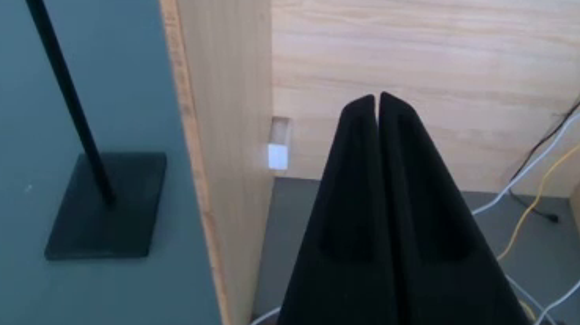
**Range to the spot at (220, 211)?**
65.2 centimetres

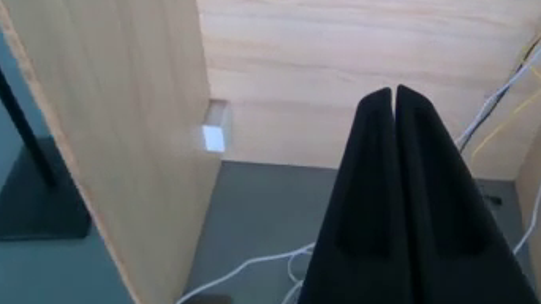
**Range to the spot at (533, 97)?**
103.9 centimetres

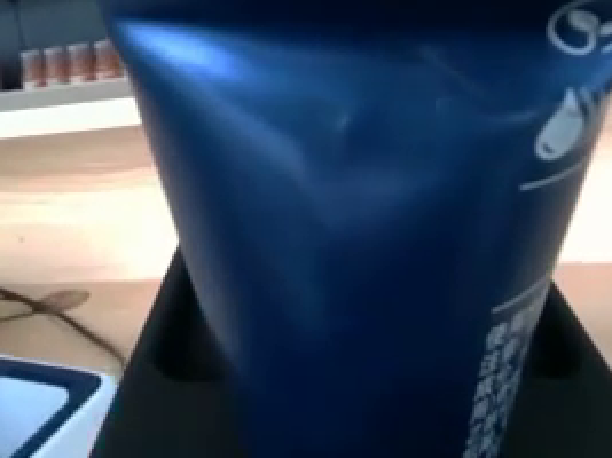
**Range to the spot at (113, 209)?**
64.0 centimetres

